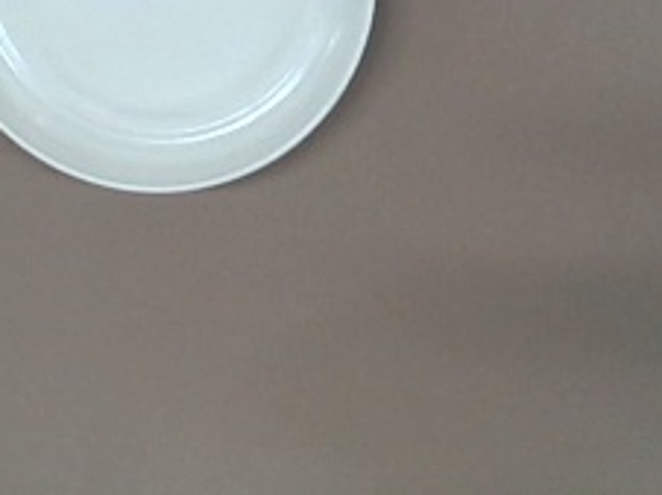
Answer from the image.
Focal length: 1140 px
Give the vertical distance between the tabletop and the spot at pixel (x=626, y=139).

approximately 0.0 centimetres

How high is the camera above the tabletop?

approximately 52.4 centimetres

